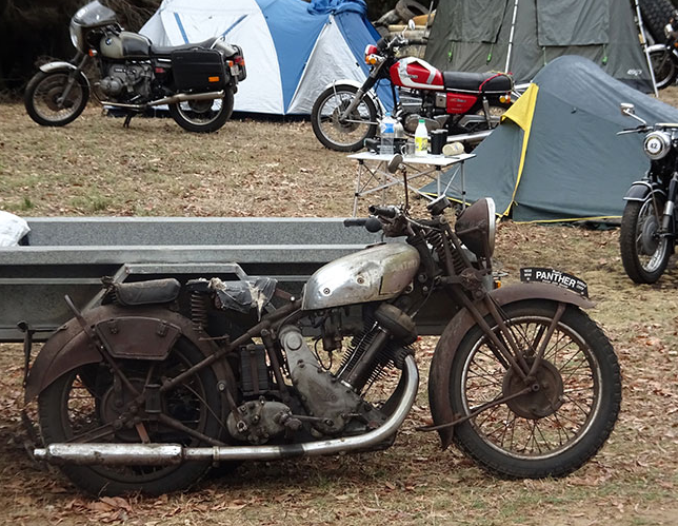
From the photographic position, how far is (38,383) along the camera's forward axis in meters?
3.64

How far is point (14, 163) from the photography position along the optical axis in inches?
410

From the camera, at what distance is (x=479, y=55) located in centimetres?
1732

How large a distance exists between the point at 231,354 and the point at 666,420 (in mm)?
2251

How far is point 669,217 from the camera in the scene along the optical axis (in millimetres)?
7322

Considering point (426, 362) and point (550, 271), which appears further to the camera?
point (426, 362)

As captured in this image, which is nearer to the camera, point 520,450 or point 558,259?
point 520,450

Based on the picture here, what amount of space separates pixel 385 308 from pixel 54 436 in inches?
50.5

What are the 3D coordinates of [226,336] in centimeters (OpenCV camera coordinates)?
(-40, 27, 371)

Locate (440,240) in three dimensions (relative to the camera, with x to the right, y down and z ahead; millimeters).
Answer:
(384, -84, 3892)

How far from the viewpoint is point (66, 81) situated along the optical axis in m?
12.4

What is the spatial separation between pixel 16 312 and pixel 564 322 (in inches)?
80.5

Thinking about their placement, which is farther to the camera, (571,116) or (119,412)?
(571,116)

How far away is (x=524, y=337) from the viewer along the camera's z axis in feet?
12.9

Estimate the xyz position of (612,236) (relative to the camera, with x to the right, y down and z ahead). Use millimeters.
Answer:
(2355, -227, 8872)

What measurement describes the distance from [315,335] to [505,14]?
1410cm

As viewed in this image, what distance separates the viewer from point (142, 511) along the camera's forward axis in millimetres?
3624

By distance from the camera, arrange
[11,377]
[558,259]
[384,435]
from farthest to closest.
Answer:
1. [558,259]
2. [11,377]
3. [384,435]

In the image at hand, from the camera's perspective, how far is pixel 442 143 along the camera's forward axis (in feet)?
27.2

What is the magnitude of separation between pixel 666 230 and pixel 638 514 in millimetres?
4056

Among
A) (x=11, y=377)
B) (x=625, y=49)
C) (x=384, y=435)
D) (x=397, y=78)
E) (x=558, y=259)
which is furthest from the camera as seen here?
(x=625, y=49)

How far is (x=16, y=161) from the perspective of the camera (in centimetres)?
1050

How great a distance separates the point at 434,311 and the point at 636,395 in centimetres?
170
